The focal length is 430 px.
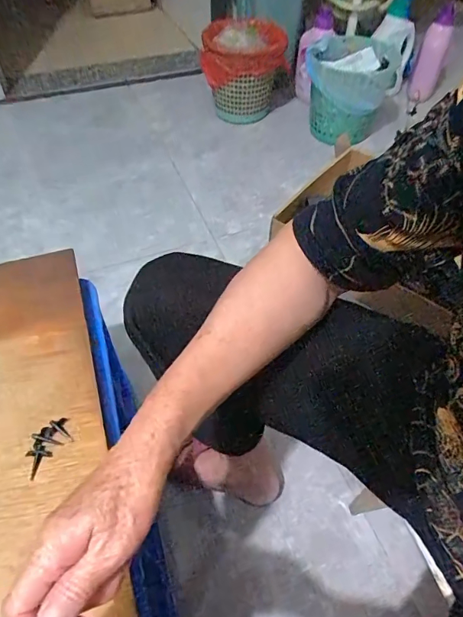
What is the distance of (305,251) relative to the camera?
36.9 cm

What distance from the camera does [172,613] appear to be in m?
0.602

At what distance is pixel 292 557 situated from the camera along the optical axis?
0.661m

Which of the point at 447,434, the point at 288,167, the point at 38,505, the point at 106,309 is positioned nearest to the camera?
the point at 447,434

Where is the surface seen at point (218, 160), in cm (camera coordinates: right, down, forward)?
(-3.8, -41.6, 120.2)

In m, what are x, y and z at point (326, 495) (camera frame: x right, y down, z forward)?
(0.157, 0.309, 0.706)

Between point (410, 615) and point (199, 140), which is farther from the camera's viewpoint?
point (199, 140)

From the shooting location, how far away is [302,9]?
131.2 cm

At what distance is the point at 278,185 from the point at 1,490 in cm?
106.9

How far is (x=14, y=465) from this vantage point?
41.6 centimetres

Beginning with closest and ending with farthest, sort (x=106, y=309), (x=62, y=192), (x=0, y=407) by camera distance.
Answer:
1. (x=0, y=407)
2. (x=106, y=309)
3. (x=62, y=192)

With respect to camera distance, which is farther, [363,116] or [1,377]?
[363,116]

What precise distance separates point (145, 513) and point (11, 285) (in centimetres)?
38.8

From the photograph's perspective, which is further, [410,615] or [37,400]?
[410,615]

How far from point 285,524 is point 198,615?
180 millimetres

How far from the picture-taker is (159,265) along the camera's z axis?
0.431 m

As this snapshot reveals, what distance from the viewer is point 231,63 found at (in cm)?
123.1

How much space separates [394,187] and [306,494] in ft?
1.880

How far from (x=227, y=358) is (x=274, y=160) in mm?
1066

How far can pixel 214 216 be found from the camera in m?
1.098

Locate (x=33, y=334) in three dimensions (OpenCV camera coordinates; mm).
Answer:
(-233, 31, 504)

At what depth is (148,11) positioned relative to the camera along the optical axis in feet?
5.897

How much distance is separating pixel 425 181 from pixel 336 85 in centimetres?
103.0
